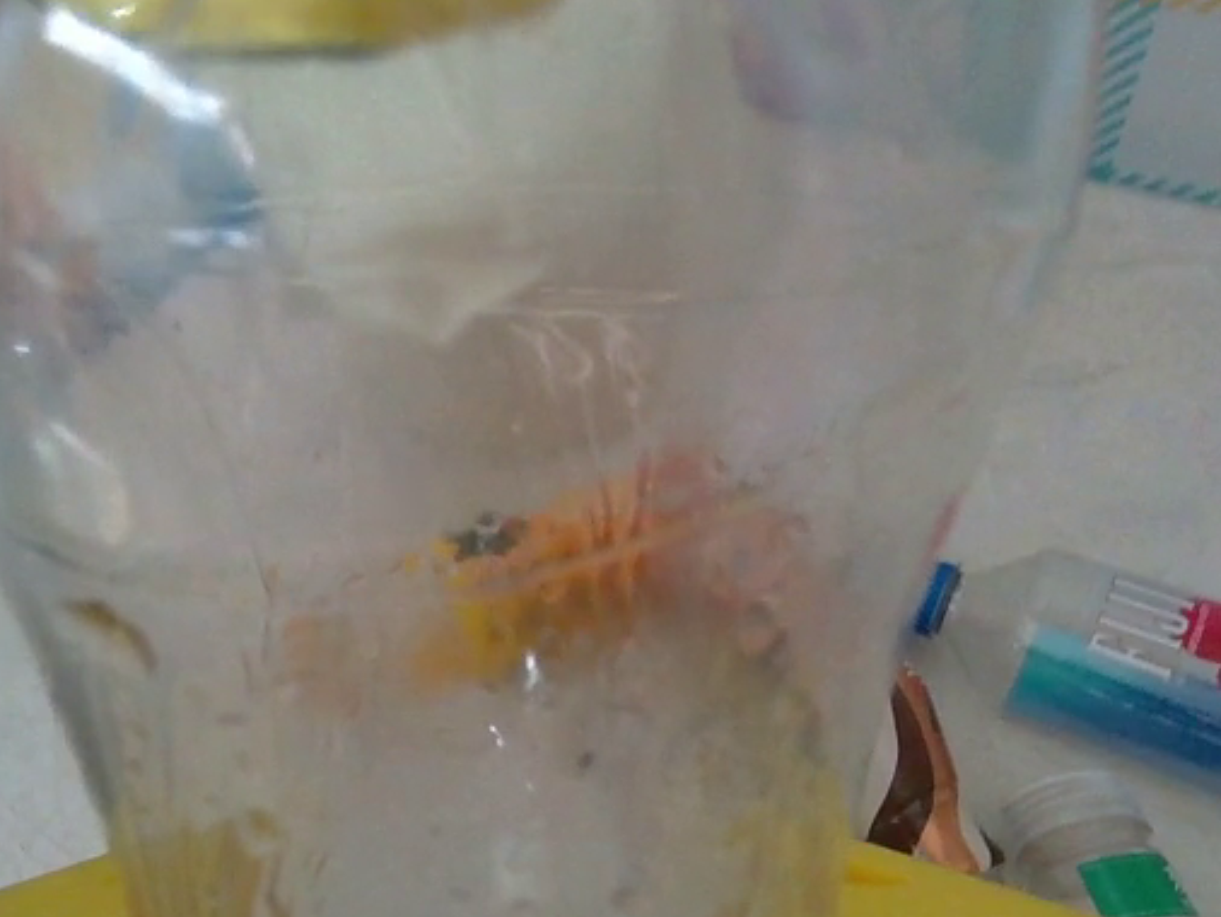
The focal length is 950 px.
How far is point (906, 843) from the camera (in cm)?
30.6
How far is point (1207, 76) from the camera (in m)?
0.458
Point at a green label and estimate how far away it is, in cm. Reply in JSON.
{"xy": [1132, 886], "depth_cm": 27.5}
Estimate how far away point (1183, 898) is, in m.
0.274
